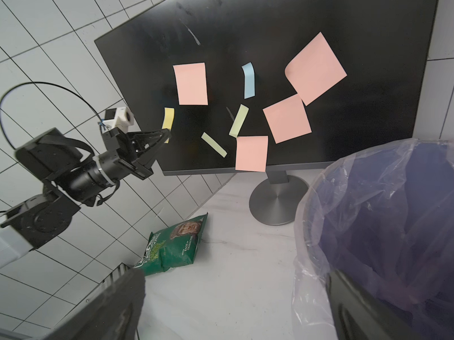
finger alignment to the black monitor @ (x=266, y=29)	right: 1.8 inches, up: 5.6 inches
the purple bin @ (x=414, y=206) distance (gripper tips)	13.0 inches
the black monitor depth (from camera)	12.6 inches
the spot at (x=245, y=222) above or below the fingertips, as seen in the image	above
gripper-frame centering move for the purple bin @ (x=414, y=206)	right: 10.5 inches, down: 3.4 inches
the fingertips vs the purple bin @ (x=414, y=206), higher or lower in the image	lower
